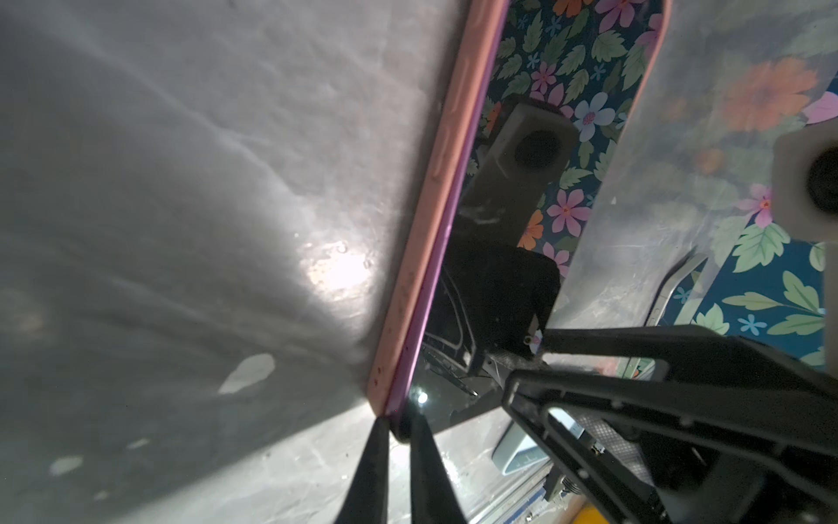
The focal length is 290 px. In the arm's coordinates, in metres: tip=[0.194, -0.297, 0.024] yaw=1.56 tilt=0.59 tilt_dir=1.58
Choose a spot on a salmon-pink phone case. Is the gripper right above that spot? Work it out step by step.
Salmon-pink phone case: at (406, 319)
Where the gripper would land: (374, 396)
Offset right in the picture ≈ 0.007 m
Offset up in the picture ≈ 0.035 m
Picture right, in the arm's axes = (cos(yaw), sin(yaw)) = (cos(1.56), sin(1.56)) = (0.011, 1.000)
Picture up, in the arm's axes = (-sin(yaw), cos(yaw)) = (-1.000, 0.011)
Move = offset right * picture right + offset up * picture up = 0.007 * (0.011, 1.000) + 0.035 * (-1.000, 0.011) = (-0.035, 0.007) m
New position = tip + move = (0.194, -0.297) + (-0.035, 0.007) = (0.159, -0.290) m
Distance to move = sqrt((-0.035)^2 + 0.007^2) = 0.036 m
Lined up (within 0.02 m)? 0.036 >= 0.02, so no
